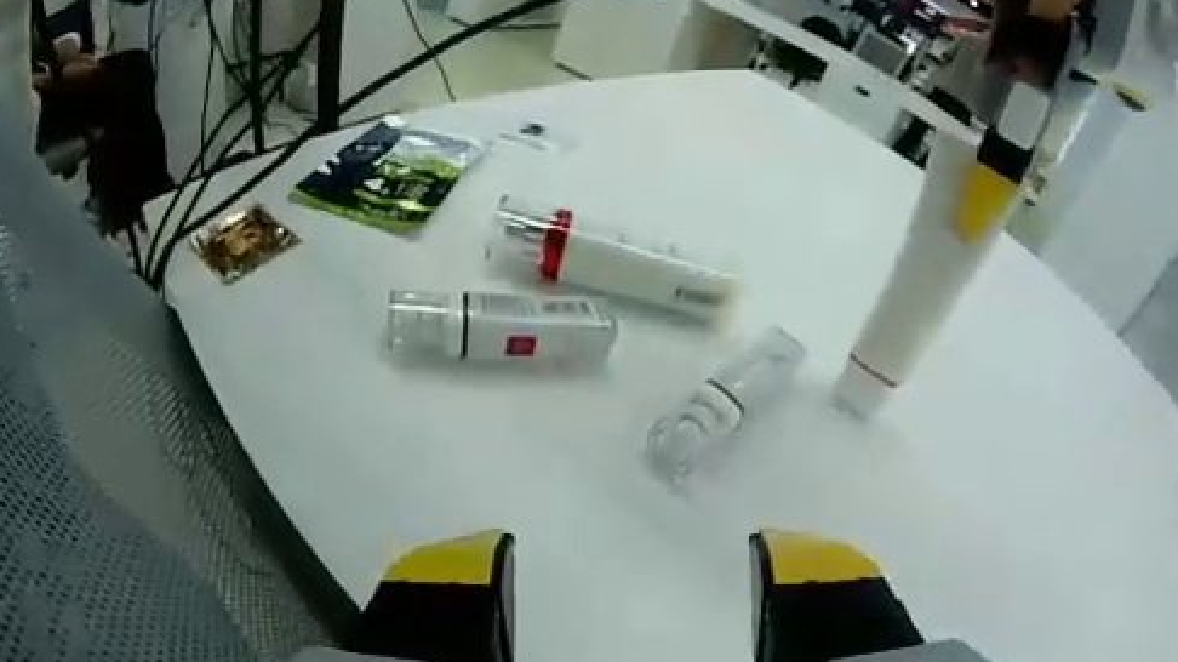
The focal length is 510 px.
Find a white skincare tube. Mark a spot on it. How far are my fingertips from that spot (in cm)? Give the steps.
Where the fingertips would meet: pixel (676, 523), depth ≈ 12.8 cm
White skincare tube: pixel (565, 248), depth ≈ 31.6 cm
Forward = object depth − fingertip depth = 31.6 − 12.8 = 18.8 cm
Right of the fingertips ≈ -5.3 cm
Down from the fingertips ≈ -9.6 cm
Total distance = √(forward² + right² + down²) = √(18.8² + (-5.3)² + (-9.6)²) = 21.8 cm
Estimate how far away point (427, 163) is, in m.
0.384
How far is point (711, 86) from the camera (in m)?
0.835
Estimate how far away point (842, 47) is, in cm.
311.5
